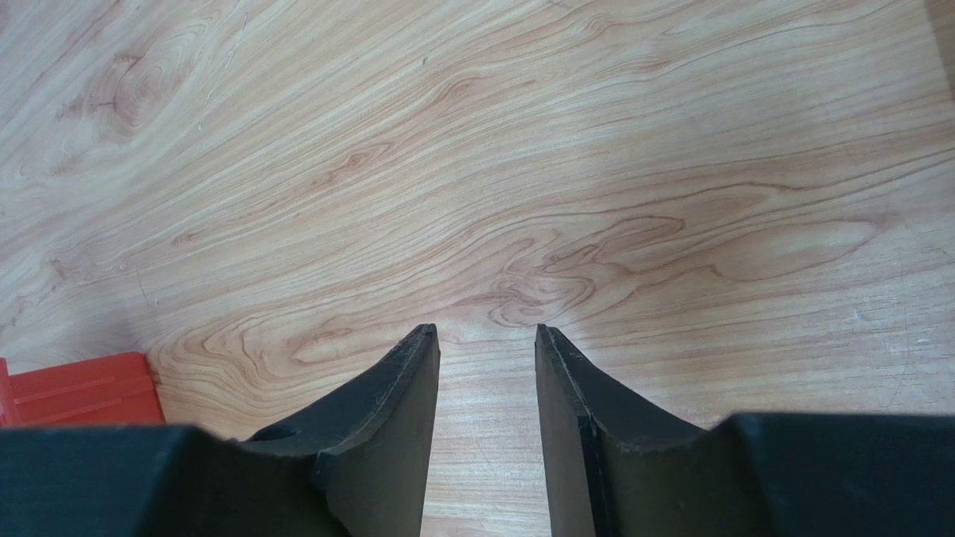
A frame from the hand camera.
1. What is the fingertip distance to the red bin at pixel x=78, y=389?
roughly 29.9 cm
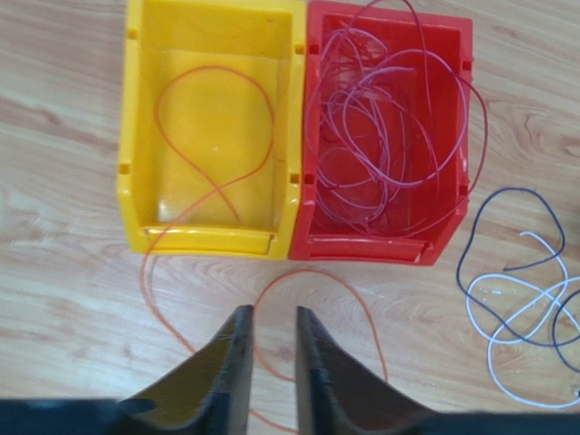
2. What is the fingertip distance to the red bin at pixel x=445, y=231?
roughly 23.4 cm
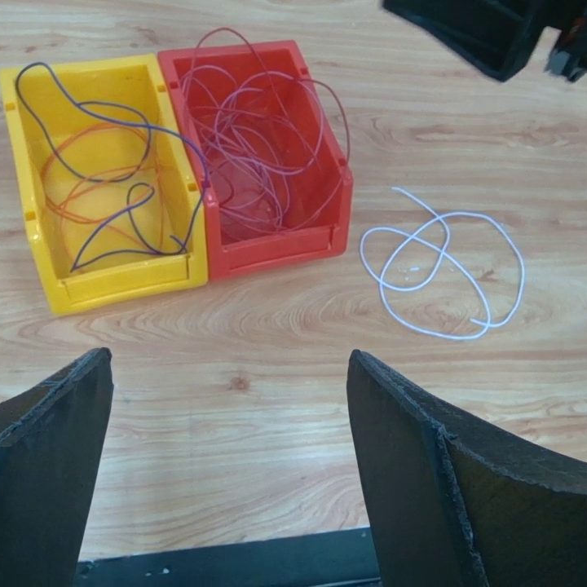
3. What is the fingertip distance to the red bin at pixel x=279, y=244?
roughly 28.3 cm
